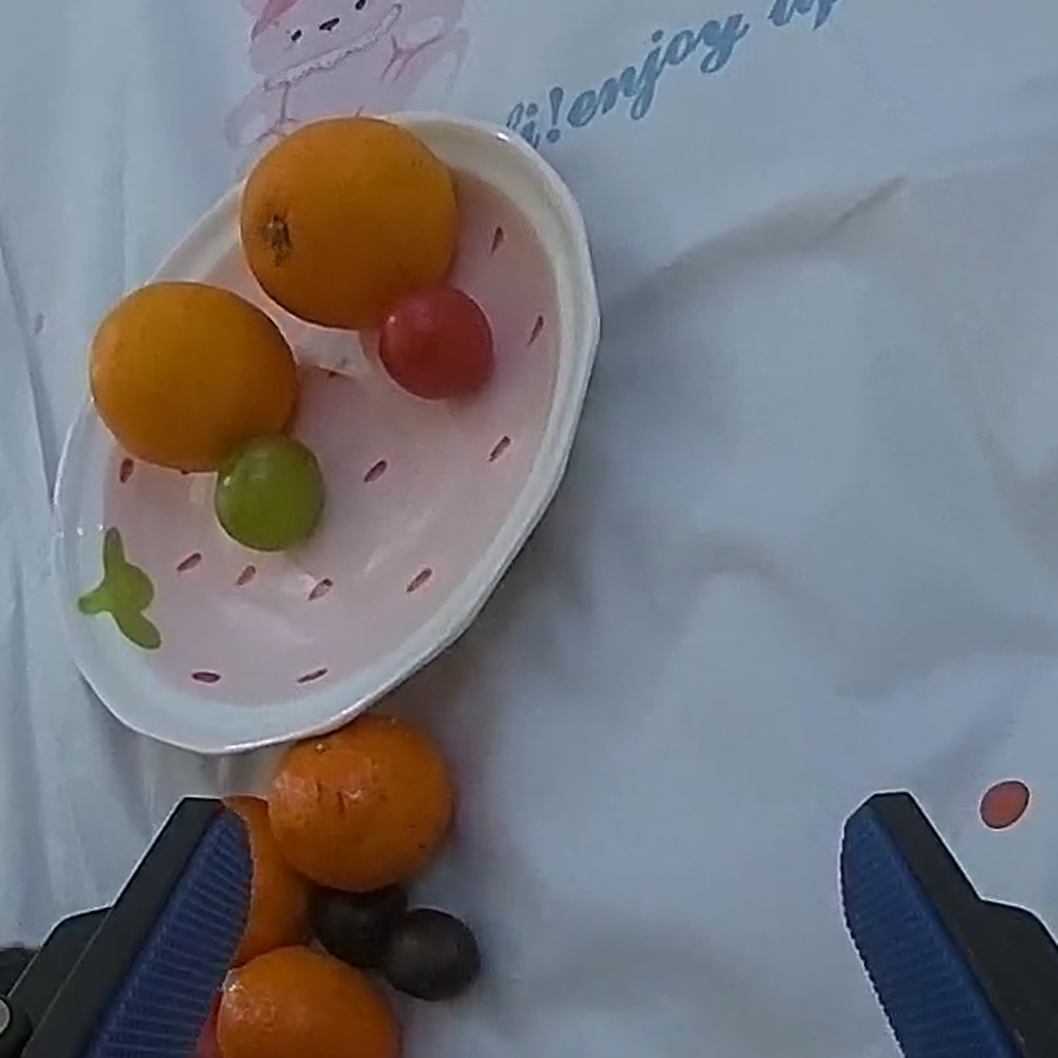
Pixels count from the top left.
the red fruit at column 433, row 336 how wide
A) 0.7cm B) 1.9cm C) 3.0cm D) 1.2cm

C) 3.0cm

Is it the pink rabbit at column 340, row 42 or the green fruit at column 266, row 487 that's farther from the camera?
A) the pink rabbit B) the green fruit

A) the pink rabbit

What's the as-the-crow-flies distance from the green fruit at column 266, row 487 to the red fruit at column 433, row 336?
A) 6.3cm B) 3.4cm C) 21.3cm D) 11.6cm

A) 6.3cm

